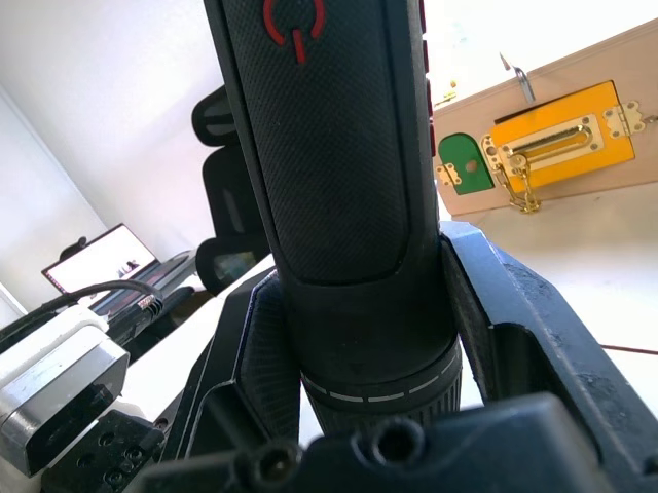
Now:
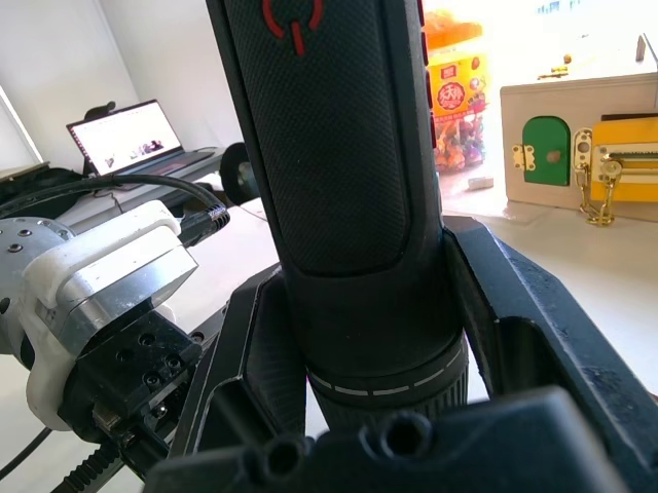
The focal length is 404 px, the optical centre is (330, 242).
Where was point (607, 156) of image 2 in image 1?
[511, 152]
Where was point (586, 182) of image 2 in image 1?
[506, 179]
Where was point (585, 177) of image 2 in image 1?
[503, 175]
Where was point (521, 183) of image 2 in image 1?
[456, 197]
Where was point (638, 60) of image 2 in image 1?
[507, 68]
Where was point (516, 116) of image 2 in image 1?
hidden
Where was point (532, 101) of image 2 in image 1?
[435, 126]
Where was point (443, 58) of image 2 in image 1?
hidden
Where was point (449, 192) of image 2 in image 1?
hidden
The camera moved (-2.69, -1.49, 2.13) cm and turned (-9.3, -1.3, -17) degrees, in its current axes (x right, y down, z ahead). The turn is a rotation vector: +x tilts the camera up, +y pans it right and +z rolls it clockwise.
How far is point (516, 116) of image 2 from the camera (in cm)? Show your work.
In image 1: hidden, so can't triangulate
Depth by eye ≈ 36.8 cm
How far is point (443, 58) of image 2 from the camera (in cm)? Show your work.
In image 1: hidden, so can't triangulate
Depth by eye ≈ 45.4 cm
